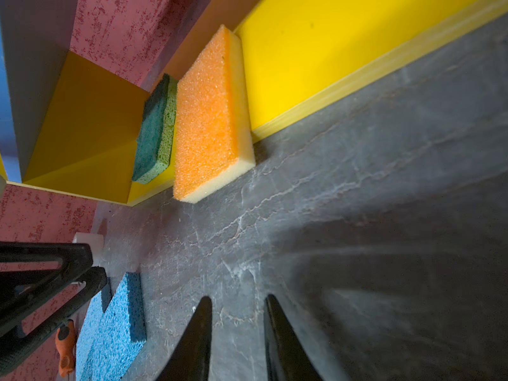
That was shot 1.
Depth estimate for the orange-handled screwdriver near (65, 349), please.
about 37.1 cm

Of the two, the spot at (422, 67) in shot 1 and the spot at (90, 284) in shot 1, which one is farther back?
the spot at (90, 284) in shot 1

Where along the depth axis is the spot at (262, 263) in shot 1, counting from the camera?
about 12.8 cm

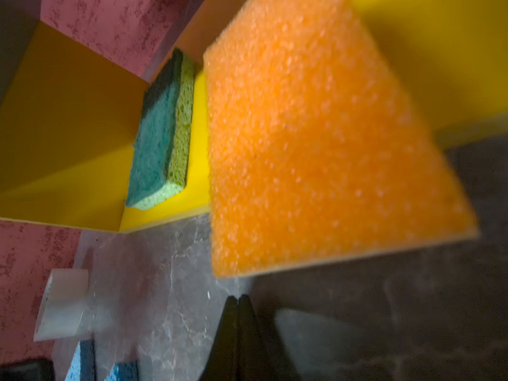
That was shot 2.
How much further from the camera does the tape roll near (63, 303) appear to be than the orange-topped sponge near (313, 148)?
about 22.0 cm

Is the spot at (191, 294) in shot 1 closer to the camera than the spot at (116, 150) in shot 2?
yes

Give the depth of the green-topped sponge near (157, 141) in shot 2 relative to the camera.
about 15.1 cm

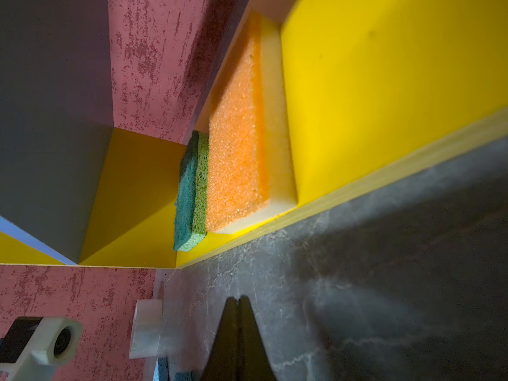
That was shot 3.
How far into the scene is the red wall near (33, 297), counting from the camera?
about 48.1 cm

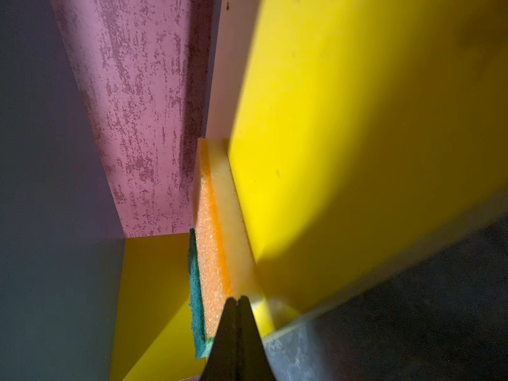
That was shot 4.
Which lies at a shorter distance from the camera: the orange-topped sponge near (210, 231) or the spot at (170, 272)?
the orange-topped sponge near (210, 231)

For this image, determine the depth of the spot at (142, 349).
about 27.7 cm

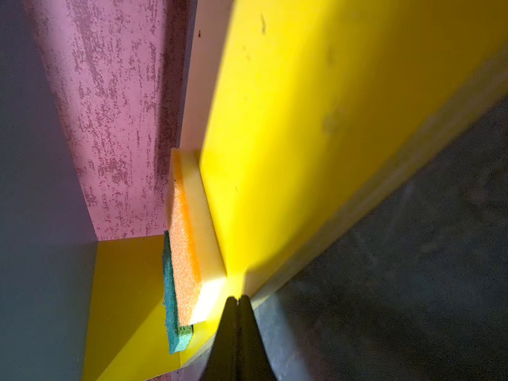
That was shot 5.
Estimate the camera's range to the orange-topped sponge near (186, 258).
about 13.6 cm

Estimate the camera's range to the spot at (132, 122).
about 35.5 cm

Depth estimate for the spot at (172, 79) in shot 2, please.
about 16.0 cm

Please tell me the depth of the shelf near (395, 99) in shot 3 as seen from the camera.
about 6.7 cm

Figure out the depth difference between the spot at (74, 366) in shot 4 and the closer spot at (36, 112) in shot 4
about 4.2 cm

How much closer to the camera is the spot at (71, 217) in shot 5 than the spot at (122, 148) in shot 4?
14.3 cm

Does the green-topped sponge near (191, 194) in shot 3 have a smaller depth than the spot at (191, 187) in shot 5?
no

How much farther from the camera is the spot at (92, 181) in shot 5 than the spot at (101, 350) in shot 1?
16.6 cm

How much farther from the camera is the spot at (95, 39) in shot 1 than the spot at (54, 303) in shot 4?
27.7 cm

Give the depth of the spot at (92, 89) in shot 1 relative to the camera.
about 30.1 cm

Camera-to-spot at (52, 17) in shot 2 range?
about 31.6 cm

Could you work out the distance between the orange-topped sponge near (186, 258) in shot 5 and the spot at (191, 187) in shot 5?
about 4.7 cm

